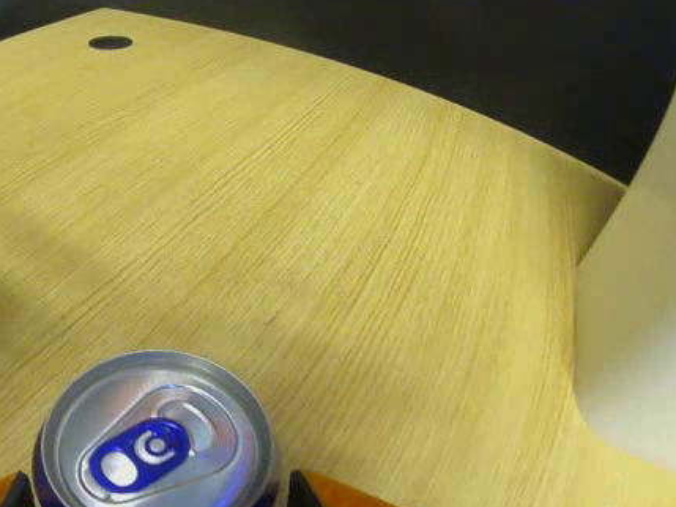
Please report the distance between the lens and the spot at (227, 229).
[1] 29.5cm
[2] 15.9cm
1
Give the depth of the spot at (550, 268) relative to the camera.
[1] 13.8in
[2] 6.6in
1
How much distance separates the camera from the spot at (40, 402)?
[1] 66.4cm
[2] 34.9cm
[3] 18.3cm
3
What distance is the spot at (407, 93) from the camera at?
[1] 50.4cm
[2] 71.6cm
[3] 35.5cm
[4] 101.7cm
1
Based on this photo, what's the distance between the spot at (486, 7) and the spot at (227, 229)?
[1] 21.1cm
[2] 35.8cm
2
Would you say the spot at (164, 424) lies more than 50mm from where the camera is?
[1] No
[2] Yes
2
